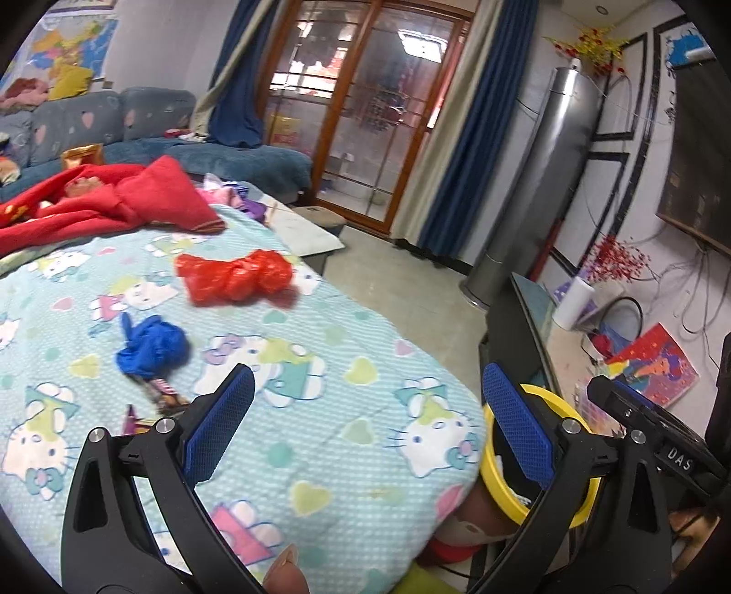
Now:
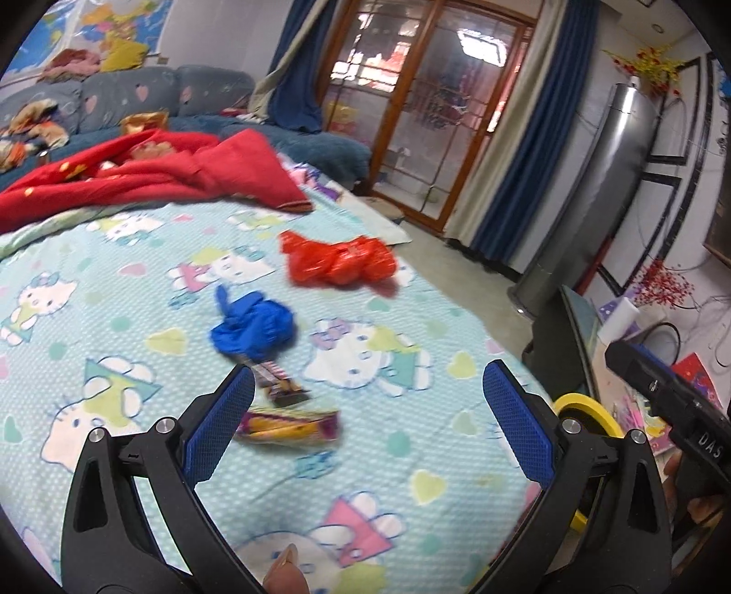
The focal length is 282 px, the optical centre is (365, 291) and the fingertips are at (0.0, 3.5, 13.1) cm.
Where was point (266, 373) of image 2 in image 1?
[154, 389]
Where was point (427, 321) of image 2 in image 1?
[325, 329]
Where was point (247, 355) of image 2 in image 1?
[139, 374]
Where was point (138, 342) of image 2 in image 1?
[64, 369]
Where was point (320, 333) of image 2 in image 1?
[212, 349]
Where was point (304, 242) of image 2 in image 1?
[197, 263]
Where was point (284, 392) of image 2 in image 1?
[170, 406]
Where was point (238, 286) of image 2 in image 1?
[144, 311]
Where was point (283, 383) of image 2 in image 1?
[169, 398]
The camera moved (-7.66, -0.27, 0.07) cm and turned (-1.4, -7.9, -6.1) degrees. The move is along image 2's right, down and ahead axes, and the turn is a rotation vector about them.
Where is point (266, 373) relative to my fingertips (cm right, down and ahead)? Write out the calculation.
In image 1: (154, 389)
Lens distortion: too large to triangulate
Depth by eye: about 18.8 cm
Right of the camera: about -7.1 cm
Down from the camera: about 5.9 cm
Offset = (right, down, depth) - fingertips = (-7.1, 5.9, 18.8) - (0.0, 3.5, 13.1) = (-7.1, 2.4, 5.7) cm
If I closed now, would that point be between the fingertips? no
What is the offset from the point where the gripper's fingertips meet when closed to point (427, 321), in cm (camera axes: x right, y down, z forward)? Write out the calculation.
In image 1: (325, 329)
Lens distortion: small
With the camera's turn undone = (325, 329) rotated by (1.4, 7.9, 6.1) degrees = (361, 319)
Shift in x = 361 - 427 = -66 px
Pixels from centre = 361 - 365 = -4 px
Depth = (focal length * move right - pixels from centre * move ahead) / shift = (282 * (-7.66) - (-4) * 0.07) / (-66) = (-2160.12 - (-0.28)) / (-66) = -2159.84 / (-66) = 32.7 cm
Right of the camera: about 7.4 cm
Down from the camera: about 3.6 cm
Offset = (right, down, depth) - fingertips = (7.4, 3.6, 32.7) - (0.0, 3.5, 13.1) = (7.4, 0.1, 19.6) cm
If I closed now, would that point be between the fingertips? no
